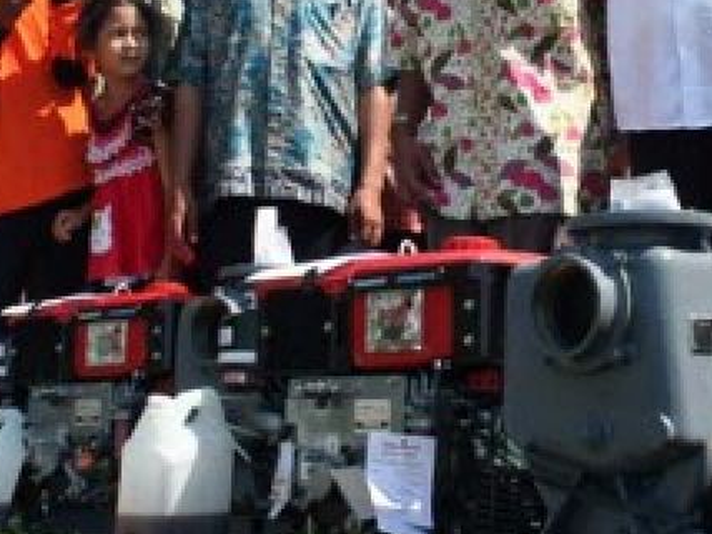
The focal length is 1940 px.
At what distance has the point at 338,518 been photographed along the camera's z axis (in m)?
4.39

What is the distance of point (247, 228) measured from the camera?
209 inches

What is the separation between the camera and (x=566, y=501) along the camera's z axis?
3.51 metres

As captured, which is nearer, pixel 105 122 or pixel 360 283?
pixel 360 283

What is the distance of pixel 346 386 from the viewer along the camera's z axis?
4.30 meters

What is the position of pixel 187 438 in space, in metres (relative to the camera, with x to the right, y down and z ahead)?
(-0.38, 0.38, 4.42)

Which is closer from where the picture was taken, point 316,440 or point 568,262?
point 568,262

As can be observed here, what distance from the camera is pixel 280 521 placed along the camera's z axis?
4.48 m

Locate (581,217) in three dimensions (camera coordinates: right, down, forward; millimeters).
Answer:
(407, -90, 3489)

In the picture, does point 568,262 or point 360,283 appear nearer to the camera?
point 568,262

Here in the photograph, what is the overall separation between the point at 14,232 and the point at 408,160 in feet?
4.93

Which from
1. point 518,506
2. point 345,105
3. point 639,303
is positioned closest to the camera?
point 639,303

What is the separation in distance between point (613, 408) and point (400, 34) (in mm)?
2016

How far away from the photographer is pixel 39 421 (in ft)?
18.0

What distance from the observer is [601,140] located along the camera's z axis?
488cm

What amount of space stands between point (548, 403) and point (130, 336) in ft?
6.27

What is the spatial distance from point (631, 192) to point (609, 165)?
1.45 m

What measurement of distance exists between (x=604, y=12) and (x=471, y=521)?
4.95 feet

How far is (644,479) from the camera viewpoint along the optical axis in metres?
3.43

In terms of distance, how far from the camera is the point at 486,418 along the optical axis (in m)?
4.03

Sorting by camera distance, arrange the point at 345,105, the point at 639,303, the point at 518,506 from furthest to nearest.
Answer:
the point at 345,105 → the point at 518,506 → the point at 639,303

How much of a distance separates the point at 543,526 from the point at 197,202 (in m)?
2.10

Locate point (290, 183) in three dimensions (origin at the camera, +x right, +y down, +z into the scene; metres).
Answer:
(-0.18, -0.23, 5.26)
